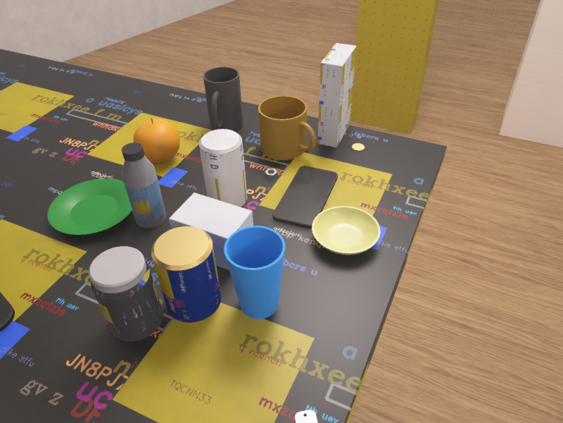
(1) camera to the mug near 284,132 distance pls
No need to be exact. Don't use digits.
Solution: Eighty-five centimetres
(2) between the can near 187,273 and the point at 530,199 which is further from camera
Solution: The point at 530,199
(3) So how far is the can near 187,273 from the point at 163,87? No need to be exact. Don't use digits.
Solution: Sixty-nine centimetres
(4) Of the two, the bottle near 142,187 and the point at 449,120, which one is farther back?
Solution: The point at 449,120
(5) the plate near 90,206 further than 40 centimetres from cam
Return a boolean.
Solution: True
